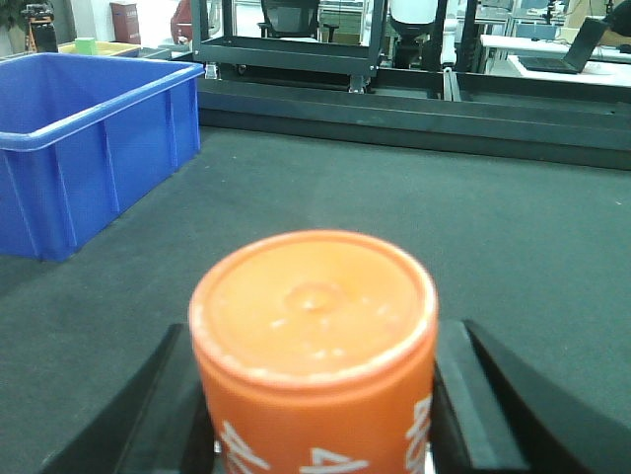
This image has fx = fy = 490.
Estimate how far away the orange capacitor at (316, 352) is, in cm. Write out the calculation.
Actual size ≈ 4.1 cm
Edges: (193, 352), (436, 352)
Size in the image = 436 - 193 = 243 px
Depth = focal length * actual size / size in the image = 490 * 4.1 / 243 = 8.3 cm
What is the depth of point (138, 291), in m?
0.582
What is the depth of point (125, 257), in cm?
64.8
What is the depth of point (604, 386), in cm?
47.7
